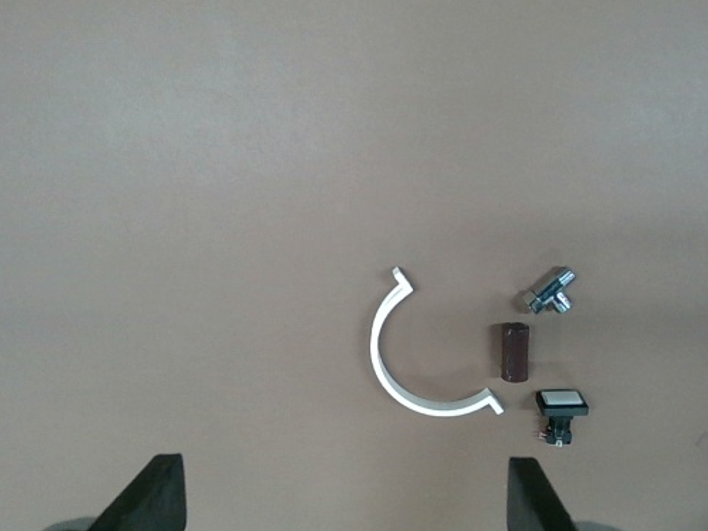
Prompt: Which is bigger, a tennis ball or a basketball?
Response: A basketball is bigger than a tennis ball.

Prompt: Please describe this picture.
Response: A plain beige-grey surface holds a white curved piece, a shiny metal fitting, a dark brown cylinder and a small black device, with two dark gripper fingers at the bottom edge.

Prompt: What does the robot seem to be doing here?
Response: It seems to be hovering with its gripper open over some small parts, perhaps about to pick one up.

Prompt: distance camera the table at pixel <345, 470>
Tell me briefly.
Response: Looks like 64.9 cm.

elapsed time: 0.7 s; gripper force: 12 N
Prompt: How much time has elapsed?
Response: 0.7 s

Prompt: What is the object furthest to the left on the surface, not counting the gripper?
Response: It is a white C-shaped curved piece with bent ends.

